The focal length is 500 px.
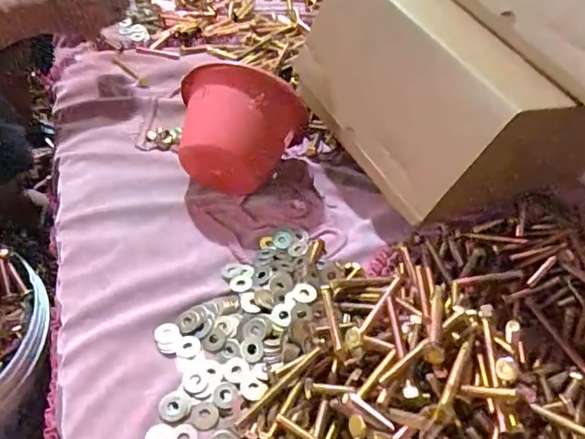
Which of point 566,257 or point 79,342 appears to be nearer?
point 79,342

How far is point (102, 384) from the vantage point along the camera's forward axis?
0.470 meters

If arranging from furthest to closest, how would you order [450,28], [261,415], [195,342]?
[450,28] → [195,342] → [261,415]

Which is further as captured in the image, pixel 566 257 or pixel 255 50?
pixel 255 50

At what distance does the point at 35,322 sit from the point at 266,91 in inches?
16.27

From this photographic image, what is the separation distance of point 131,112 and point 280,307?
43.9 cm

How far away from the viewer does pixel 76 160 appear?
69.8cm

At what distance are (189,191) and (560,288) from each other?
0.464 meters

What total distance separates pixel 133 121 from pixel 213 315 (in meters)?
0.367

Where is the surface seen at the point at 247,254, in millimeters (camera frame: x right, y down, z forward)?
(-56, 42, 611)

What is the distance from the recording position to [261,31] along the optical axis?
101.4cm

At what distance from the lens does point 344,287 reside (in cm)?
56.4

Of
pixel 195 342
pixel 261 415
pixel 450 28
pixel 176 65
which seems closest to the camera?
pixel 261 415

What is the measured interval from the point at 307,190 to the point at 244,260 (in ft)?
0.513

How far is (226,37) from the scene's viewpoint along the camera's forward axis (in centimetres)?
97.8

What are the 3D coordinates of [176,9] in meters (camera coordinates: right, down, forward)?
(-0.244, -0.441, 1.019)

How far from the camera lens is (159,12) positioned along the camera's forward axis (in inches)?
40.10

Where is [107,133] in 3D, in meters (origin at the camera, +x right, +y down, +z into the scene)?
(-0.278, -0.129, 0.730)

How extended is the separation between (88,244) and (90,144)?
0.639 feet

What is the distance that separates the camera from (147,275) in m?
0.569

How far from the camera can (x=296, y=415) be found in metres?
0.457

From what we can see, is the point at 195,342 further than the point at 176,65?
No

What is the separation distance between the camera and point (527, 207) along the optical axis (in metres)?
0.729
